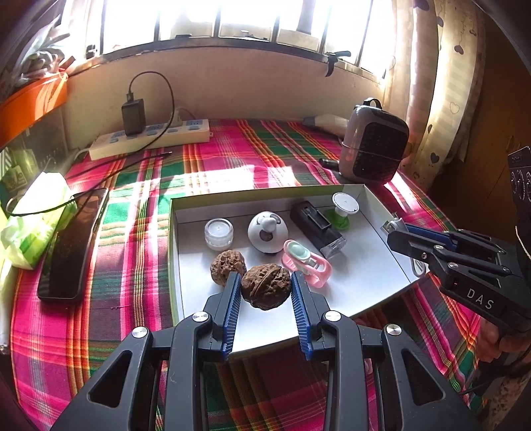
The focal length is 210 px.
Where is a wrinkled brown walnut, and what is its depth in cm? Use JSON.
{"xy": [229, 261], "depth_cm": 15.2}
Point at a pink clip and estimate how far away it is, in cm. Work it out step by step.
Pixel: (297, 258)
Opposite edges: (283, 245), (327, 280)
Span in pixels = √((327 − 283)² + (280 − 245)²) = 56 px
Actual span ≈ 4.9 cm
Distance from the camera = focal length × actual span ÷ span in pixels = 210 × 4.9 ÷ 56 = 18.4 cm
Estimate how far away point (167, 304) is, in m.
0.15
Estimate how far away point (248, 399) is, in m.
0.11
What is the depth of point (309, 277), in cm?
17.9
